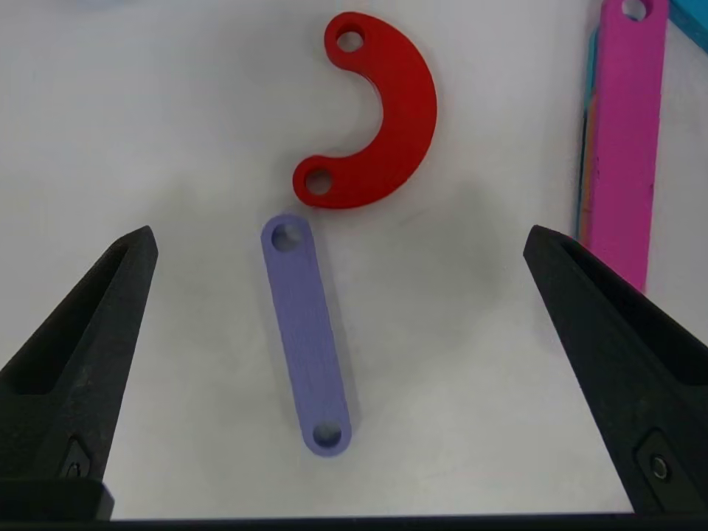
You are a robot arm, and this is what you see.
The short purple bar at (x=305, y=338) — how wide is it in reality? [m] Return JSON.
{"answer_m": 0.019}
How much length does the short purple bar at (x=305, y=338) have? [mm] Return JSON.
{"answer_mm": 87}
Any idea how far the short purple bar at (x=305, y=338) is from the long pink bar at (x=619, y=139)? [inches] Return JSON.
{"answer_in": 4.9}
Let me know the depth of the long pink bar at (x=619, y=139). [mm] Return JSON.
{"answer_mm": 157}
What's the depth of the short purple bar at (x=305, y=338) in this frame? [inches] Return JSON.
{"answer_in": 6.6}
